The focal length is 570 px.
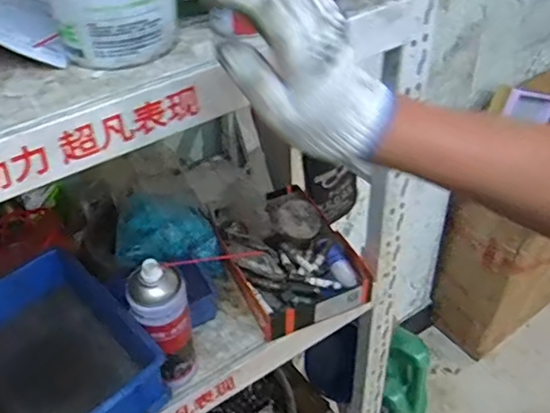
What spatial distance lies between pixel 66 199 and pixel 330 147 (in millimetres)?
616

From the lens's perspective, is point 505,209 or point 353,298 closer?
point 505,209

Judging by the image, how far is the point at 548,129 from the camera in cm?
38.8

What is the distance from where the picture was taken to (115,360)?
0.675 meters

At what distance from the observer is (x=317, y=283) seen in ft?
2.601

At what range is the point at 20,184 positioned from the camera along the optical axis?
0.415 meters

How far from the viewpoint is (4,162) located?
399 millimetres

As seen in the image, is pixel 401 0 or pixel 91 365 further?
pixel 91 365

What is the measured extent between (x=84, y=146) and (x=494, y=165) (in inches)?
11.72

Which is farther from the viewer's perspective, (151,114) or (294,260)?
(294,260)

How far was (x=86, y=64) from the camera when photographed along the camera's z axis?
0.464 m

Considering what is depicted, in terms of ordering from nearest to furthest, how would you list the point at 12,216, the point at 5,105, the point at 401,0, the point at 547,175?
the point at 547,175, the point at 5,105, the point at 401,0, the point at 12,216

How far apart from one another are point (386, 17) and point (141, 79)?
258mm

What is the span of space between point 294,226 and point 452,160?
0.481 meters

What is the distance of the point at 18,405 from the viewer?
0.648m

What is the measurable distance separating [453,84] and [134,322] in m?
0.941

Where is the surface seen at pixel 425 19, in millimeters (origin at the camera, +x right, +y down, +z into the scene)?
(156, -198, 597)

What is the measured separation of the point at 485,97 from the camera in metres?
1.597

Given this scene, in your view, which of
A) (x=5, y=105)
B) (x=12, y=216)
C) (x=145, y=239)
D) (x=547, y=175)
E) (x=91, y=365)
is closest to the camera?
(x=547, y=175)

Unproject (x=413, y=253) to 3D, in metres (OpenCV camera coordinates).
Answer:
(0.386, 0.126, 1.668)

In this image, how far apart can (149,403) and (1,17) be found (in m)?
0.420

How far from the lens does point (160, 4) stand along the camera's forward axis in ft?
1.472

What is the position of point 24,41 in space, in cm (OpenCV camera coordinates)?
(-21.8, -14.3, 46.4)
